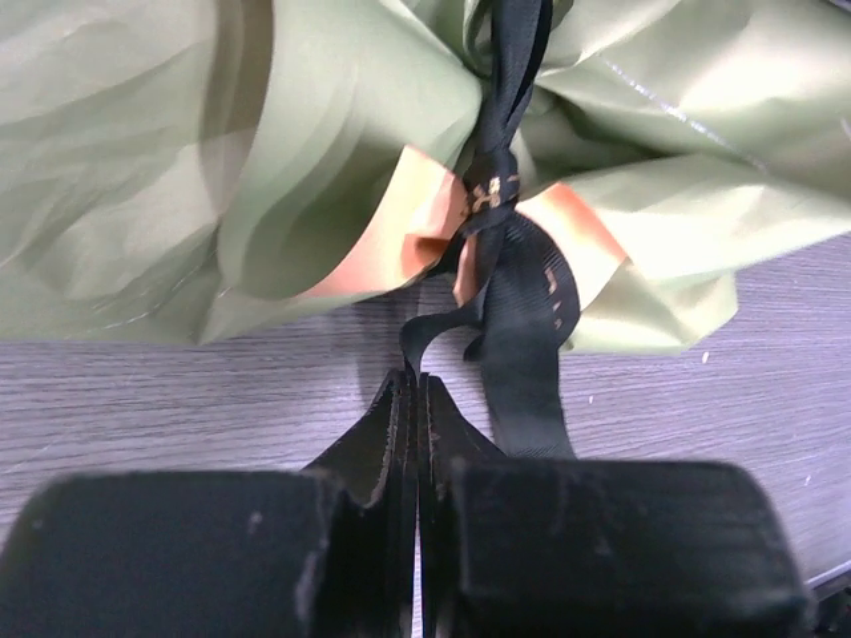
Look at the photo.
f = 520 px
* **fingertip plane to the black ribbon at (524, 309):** 17 millimeters
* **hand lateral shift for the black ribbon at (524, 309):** right 31 millimeters
